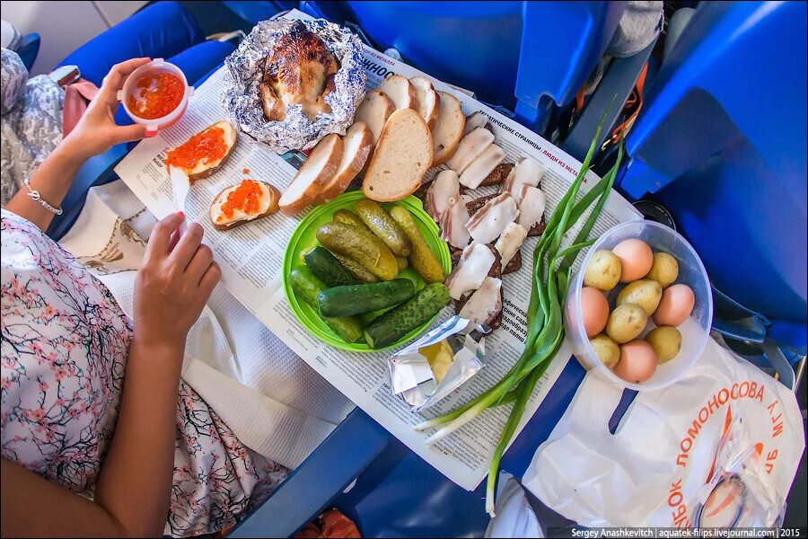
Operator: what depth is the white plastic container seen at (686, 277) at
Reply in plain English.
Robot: The depth of the white plastic container seen at (686, 277) is 675 mm.
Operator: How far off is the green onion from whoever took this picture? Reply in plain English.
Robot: Judging by eye, the green onion is 682 mm from the camera.
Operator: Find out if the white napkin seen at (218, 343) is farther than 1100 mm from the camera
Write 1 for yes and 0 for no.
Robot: 0
